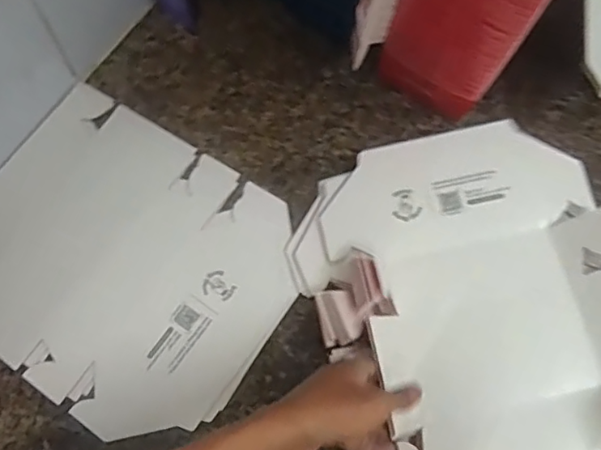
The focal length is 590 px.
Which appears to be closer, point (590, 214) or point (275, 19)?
point (590, 214)

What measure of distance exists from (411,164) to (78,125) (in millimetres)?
372

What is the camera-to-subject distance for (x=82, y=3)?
0.627 m

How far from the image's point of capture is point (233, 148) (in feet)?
2.212

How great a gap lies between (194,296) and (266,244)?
0.093 metres

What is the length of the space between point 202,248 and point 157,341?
0.107 metres

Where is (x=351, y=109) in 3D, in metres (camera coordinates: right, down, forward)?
(0.058, -0.131, 0.696)

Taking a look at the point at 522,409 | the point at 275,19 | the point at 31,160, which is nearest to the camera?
the point at 522,409

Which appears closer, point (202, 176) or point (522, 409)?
point (522, 409)

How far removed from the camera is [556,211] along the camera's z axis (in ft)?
2.055

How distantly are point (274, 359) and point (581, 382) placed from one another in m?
0.297

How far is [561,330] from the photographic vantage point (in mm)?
597

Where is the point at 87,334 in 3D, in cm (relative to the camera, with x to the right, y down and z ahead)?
(-21.9, 11.3, 59.2)

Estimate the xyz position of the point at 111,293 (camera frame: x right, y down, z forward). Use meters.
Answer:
(-0.198, 0.072, 0.608)

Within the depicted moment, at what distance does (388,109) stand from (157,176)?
0.896ft

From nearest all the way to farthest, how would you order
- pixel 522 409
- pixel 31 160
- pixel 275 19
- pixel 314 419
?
pixel 314 419 < pixel 522 409 < pixel 31 160 < pixel 275 19

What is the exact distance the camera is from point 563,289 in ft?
1.995

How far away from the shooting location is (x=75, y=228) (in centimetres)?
63.2

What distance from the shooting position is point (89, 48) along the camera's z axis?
0.673 metres

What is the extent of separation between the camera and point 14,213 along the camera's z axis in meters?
0.636

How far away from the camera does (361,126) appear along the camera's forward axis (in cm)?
68.7

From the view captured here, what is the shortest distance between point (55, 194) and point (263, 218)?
0.233m

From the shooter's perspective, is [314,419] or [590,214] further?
[590,214]
